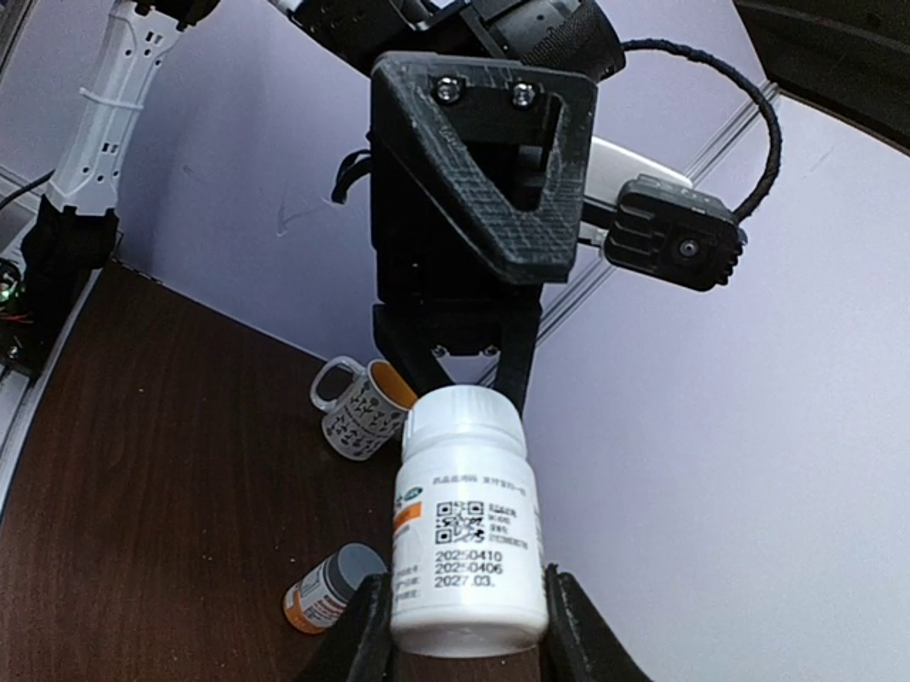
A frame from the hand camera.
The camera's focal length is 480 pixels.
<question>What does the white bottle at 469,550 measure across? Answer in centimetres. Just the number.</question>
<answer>2.9</answer>
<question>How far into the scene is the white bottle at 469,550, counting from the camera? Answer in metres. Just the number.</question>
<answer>0.080</answer>
